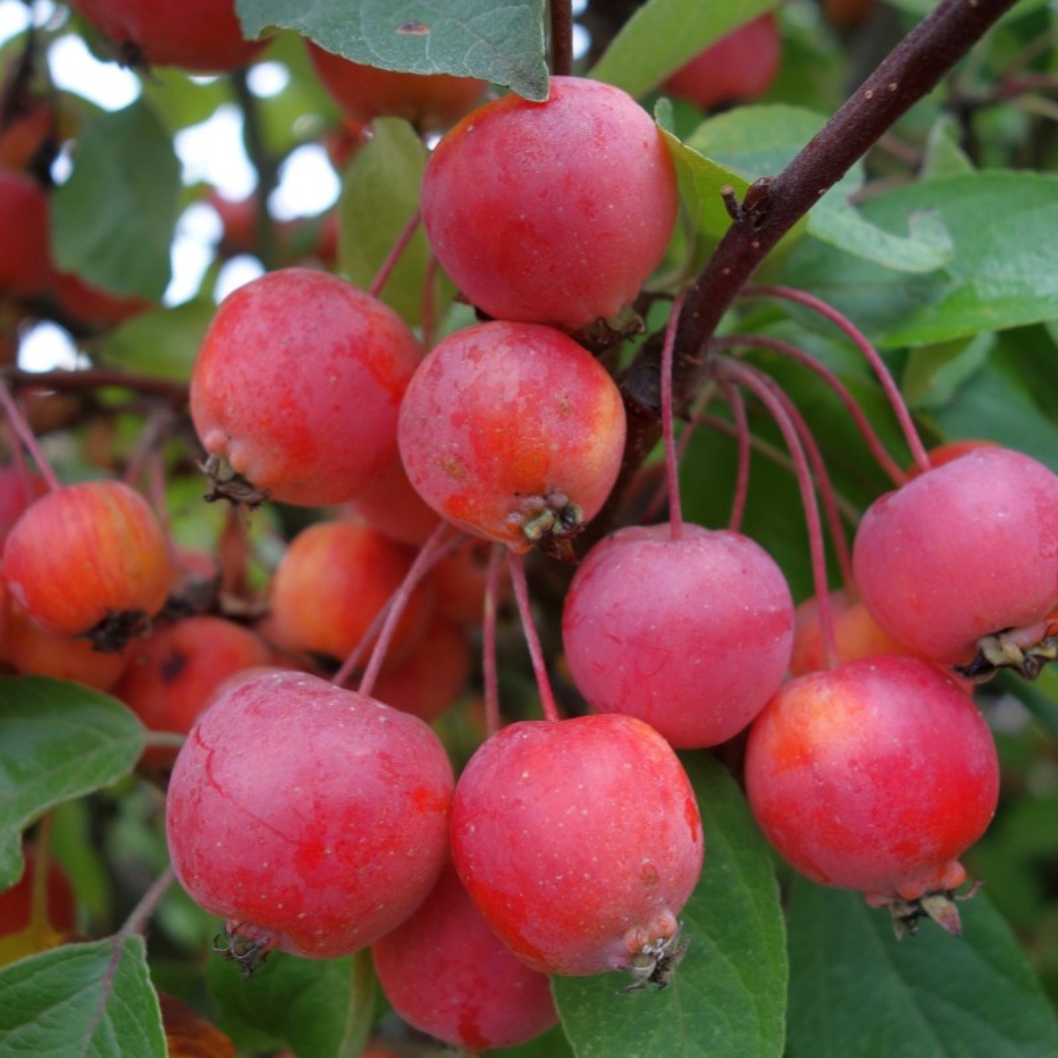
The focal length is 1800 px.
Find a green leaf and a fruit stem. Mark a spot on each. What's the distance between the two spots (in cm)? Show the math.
Green leaf: pixel (835, 209), depth ≈ 22.7 cm
Fruit stem: pixel (804, 483), depth ≈ 21.3 cm
Offset across the image ≈ 3.5 cm
Depth offset = 22.7 − 21.3 = 1.4 cm
Distance = √(offset across the image² + depth offset²) = √(3.5² + 1.4²) = 3.8 cm
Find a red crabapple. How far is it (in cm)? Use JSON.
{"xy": [307, 815], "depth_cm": 18.3}
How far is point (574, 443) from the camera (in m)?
0.189
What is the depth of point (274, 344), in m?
0.200
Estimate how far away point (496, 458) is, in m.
0.188
